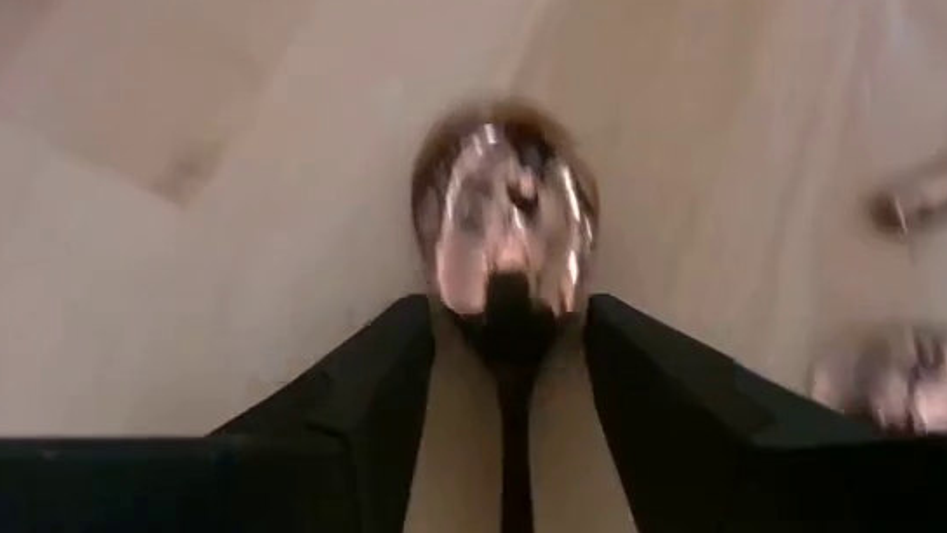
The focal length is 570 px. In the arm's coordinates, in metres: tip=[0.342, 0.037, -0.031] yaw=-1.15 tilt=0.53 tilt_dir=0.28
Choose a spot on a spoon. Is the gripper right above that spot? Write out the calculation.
Spoon: pixel (502, 211)
Where the gripper would land: (510, 325)
Error right in the image ≈ -0.005 m
Error up in the image ≈ 0.019 m
Image right, in the arm's axes = (cos(yaw), sin(yaw)) = (cos(-1.15), sin(-1.15)) = (0.408, -0.913)
Image up, in the arm's axes = (-sin(yaw), cos(yaw)) = (0.913, 0.408)
Move = error right × image right + error up × image up = -0.005 × (0.408, -0.913) + 0.019 × (0.913, 0.408) = (0.015, 0.012) m
Goal = tip + move = (0.342, 0.037) + (0.015, 0.012) = (0.357, 0.049) m
Distance to move = √(0.015² + 0.012²) = 0.019 m
Lined up (within 0.02 m)? 0.019 < 0.02, so yes
